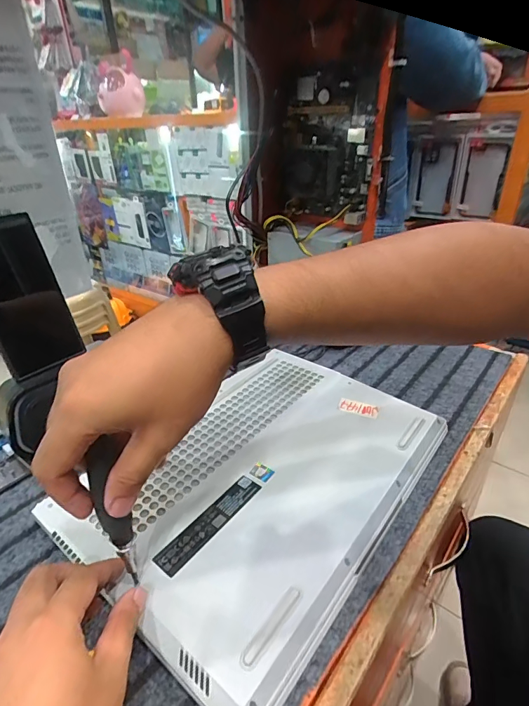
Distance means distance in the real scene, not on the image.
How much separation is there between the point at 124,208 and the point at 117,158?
0.212 metres

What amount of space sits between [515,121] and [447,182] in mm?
220

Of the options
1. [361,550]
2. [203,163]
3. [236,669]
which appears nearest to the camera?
[236,669]

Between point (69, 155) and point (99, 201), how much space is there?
23.8cm

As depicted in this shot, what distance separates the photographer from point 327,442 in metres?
0.428

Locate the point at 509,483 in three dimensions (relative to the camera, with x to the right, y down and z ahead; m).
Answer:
(0.831, 0.445, 1.371)

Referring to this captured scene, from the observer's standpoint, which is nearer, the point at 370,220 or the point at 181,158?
the point at 370,220

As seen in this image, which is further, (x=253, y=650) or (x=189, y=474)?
(x=189, y=474)

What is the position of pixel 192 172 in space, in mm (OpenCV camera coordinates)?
(-259, -648, 1452)

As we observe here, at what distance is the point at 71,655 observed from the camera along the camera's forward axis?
209 millimetres

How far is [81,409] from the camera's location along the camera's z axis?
0.201 metres

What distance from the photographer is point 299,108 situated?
0.626 meters

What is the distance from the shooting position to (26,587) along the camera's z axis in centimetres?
24.1

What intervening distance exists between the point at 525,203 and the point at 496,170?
0.577 feet

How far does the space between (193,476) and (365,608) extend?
18.2cm

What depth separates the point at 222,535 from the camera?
1.095ft

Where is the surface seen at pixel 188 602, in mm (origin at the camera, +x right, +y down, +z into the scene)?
(-54, 178, 289)

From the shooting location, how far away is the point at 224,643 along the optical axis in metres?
0.268

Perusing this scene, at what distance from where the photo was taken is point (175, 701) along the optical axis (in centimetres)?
26.0

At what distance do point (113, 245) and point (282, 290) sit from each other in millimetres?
2039

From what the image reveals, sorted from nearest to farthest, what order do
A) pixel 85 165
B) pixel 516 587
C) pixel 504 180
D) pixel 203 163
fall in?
pixel 516 587 < pixel 504 180 < pixel 203 163 < pixel 85 165

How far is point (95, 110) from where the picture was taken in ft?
5.312

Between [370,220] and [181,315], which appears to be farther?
[370,220]
